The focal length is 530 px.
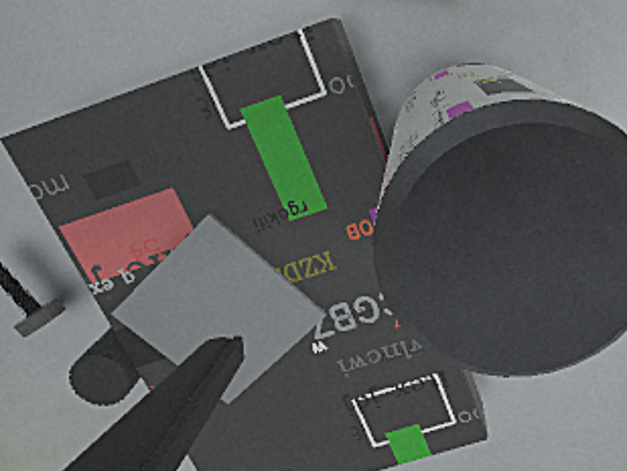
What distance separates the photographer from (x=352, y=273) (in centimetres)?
22.4

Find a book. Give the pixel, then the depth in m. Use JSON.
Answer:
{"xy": [297, 210], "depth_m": 0.218}

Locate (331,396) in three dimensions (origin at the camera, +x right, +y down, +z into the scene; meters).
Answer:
(0.010, 0.072, 0.248)

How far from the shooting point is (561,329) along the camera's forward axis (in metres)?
0.11

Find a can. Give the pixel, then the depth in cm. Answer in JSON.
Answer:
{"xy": [516, 224], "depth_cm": 10.5}

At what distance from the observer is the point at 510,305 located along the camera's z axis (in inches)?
4.42

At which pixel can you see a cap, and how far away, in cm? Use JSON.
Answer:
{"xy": [104, 372], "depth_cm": 25.7}

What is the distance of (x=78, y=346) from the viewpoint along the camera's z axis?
291mm

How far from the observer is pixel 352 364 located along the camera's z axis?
240mm

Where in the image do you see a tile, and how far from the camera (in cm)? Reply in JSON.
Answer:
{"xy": [220, 303], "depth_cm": 23.7}

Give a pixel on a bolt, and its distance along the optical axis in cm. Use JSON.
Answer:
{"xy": [23, 299], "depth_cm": 27.2}

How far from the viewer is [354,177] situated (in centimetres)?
20.8

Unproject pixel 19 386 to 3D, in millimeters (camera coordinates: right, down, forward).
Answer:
(-139, 73, 306)

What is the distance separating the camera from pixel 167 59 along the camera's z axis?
0.757 feet

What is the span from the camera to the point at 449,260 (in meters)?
0.11
